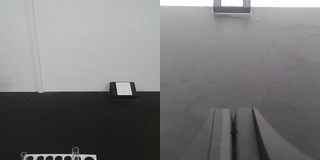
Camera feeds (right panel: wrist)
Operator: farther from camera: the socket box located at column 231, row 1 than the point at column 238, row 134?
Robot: Yes.
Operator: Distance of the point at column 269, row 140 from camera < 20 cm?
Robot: Yes.
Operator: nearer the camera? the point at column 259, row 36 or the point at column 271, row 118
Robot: point at column 271, row 118
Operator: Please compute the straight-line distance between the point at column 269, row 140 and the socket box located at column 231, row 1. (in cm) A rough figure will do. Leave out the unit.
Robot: 71
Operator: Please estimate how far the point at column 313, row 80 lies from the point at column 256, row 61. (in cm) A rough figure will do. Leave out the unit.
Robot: 13
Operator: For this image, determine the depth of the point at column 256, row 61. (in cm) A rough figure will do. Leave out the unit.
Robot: 43
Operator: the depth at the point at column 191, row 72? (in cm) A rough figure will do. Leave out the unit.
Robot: 39
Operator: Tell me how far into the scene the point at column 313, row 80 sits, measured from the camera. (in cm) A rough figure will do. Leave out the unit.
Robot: 38
